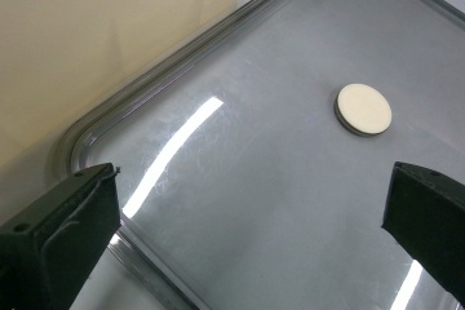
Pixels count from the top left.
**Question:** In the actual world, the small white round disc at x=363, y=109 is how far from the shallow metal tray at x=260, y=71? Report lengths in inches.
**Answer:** Roughly 2.6 in.

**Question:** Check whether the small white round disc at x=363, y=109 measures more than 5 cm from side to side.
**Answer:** nope

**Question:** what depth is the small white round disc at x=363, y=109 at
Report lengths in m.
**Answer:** It's roughly 0.170 m from the lens.

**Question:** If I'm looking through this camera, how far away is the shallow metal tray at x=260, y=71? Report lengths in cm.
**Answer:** About 17.2 cm.

